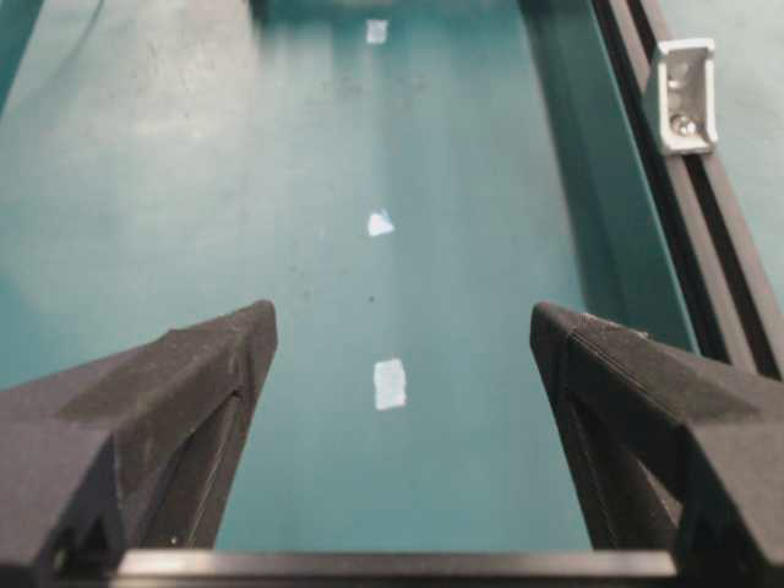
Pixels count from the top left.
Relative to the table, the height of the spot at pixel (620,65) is 0.023 m.
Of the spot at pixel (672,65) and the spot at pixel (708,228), the spot at pixel (708,228) is lower.
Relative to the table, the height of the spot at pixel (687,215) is 0.036 m.
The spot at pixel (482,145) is 0.000 m above the table.
